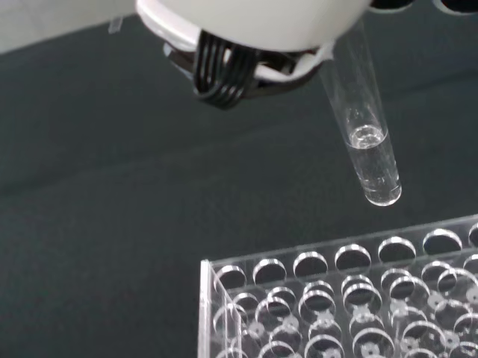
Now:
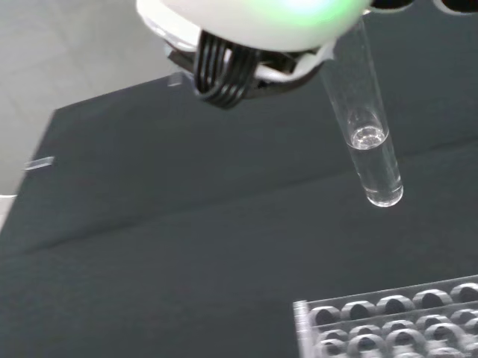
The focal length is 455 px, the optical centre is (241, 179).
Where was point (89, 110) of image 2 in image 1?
[22, 57]
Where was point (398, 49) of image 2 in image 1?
out of view
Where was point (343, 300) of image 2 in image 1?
[256, 258]
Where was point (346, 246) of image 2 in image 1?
[277, 205]
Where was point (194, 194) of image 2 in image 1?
[122, 147]
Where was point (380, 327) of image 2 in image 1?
[295, 291]
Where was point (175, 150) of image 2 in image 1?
[108, 100]
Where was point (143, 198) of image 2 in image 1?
[67, 150]
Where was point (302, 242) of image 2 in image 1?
[231, 200]
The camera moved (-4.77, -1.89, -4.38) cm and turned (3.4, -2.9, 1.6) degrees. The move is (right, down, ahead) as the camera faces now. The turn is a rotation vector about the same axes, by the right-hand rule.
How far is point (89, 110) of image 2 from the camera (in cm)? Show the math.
Match in image 1: (22, 57)
Lens distortion: small
Corrected for the turn = (22, 57) rotated by (-3.4, 2.9, -1.6) degrees = (50, 94)
Parallax in x = 50 - 89 = -39 px
Pixels from centre = 50 - 241 = -191 px
Depth = (focal length * move right - pixels from centre * move ahead) / parallax = (455 * (-4.77) - (-191) * (-4.38)) / (-39) = (-2170.35 - 836.58) / (-39) = -3006.93 / (-39) = 77.1 cm
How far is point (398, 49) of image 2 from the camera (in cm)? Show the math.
Match in image 1: out of view, so can't triangulate
Depth by eye ~ 62.6 cm
